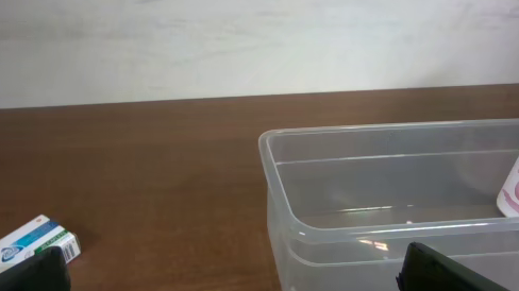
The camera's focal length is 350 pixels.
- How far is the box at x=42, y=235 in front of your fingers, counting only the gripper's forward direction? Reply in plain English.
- Along the gripper's pointing direction, the box at x=42, y=235 lies ahead of the fingertips by 163mm.
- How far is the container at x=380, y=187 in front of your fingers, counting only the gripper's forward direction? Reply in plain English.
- The approach-axis offset between the TCP and the container at x=380, y=187 is 221mm.
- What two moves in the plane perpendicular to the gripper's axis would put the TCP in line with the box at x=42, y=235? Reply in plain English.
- In the gripper's frame, pointing the fingers straight at the box at x=42, y=235 calls for a shift of 172mm to the left and 134mm down.
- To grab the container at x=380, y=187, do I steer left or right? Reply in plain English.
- The container at x=380, y=187 lies to the gripper's right.
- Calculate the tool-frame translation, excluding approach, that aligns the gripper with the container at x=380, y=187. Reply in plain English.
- To line the gripper up with the container at x=380, y=187 in its own frame, it should move 143mm to the right and 122mm down.
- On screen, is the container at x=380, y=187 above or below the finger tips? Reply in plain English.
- In the frame, the container at x=380, y=187 is above the finger tips.
